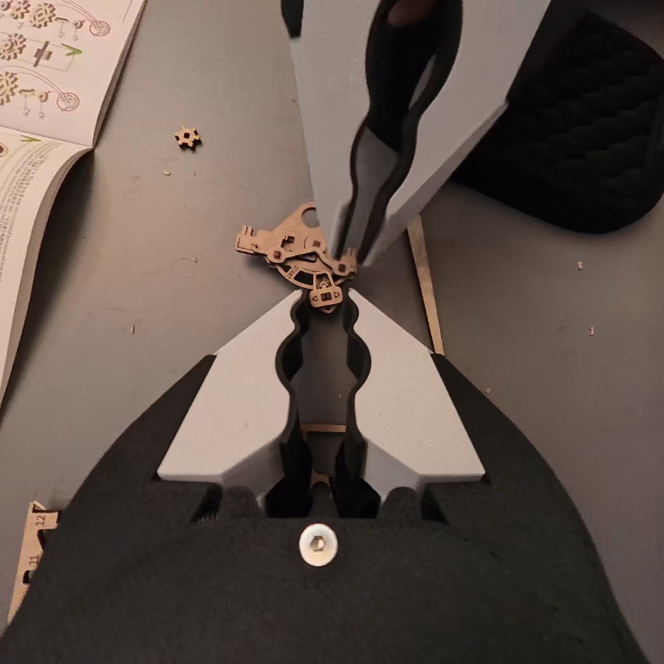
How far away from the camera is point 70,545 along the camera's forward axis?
0.055m

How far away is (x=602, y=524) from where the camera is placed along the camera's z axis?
15.8 centimetres

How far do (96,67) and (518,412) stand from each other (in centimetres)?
27.2

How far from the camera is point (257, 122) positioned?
0.165 m

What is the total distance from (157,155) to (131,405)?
121 mm

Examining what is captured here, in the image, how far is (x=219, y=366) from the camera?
9.1 centimetres

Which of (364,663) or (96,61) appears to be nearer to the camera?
(364,663)

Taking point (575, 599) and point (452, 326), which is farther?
point (452, 326)

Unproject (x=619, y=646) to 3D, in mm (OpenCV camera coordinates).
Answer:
(39, 42, 45)

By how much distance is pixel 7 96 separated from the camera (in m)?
0.147

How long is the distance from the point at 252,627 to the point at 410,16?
0.606ft

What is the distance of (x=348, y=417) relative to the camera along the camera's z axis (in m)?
0.077

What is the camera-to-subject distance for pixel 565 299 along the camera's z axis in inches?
6.84

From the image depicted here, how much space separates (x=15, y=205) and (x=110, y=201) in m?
0.034

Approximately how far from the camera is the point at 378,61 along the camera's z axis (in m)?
0.160

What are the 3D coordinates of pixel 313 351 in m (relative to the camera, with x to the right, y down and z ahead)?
(-0.009, 0.009, 0.152)

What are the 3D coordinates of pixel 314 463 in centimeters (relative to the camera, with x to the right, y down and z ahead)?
(-0.8, 5.8, 14.6)

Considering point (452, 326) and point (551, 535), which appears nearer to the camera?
point (551, 535)

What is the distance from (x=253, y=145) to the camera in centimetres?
16.3

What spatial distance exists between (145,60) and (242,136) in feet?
0.212

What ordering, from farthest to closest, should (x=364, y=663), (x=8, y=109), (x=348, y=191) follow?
(x=8, y=109)
(x=348, y=191)
(x=364, y=663)

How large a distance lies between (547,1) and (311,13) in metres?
0.060

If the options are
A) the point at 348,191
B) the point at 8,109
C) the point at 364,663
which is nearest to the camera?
the point at 364,663
